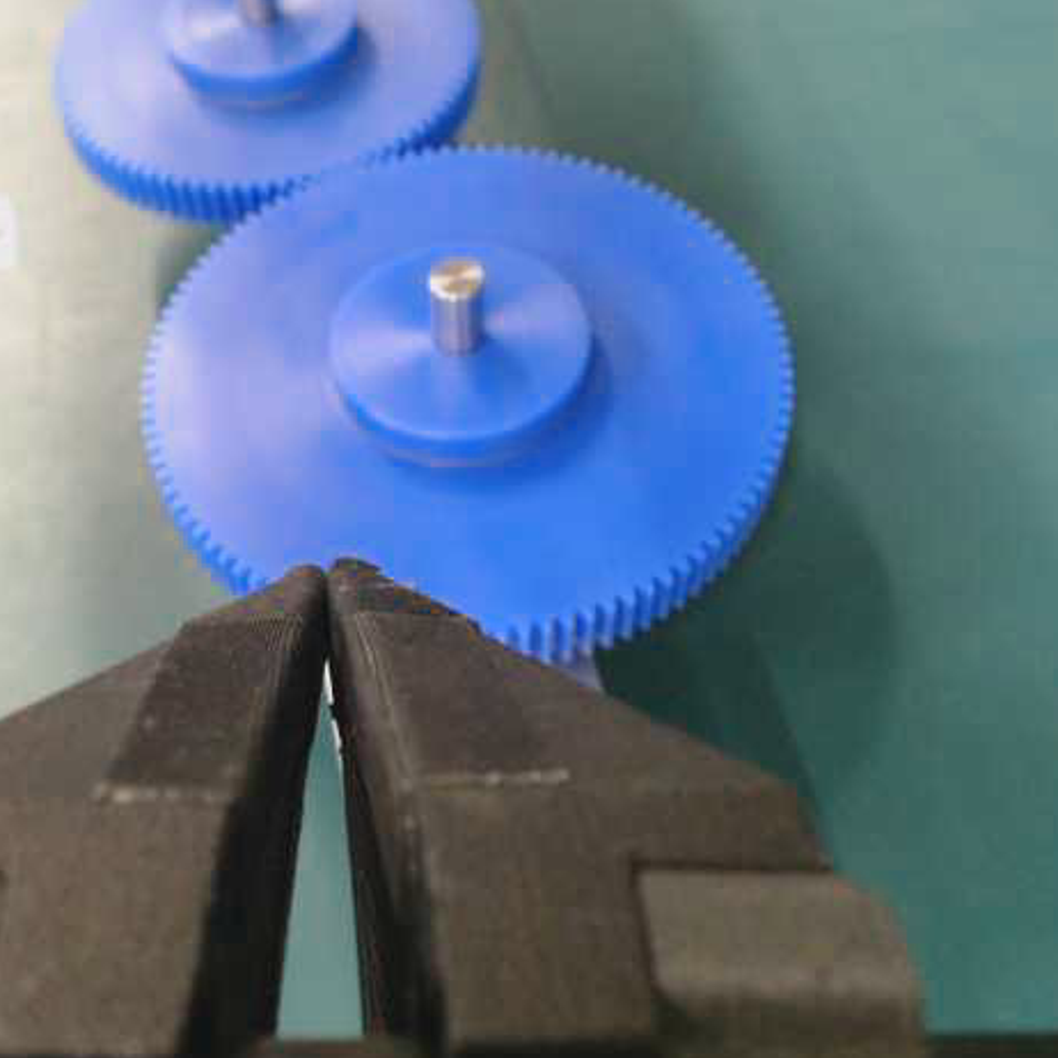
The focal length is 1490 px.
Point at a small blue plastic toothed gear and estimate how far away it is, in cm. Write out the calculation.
Location: (207, 104)
Edges: (60, 106), (468, 106)
Size in the image = 468 - 60 = 408 px
Physical size: about 11.4 cm
Depth = focal length * physical size / size in the image = 1490 * 11.4 / 408 = 41.6 cm
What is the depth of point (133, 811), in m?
0.079
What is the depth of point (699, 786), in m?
0.082
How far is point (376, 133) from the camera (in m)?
0.401
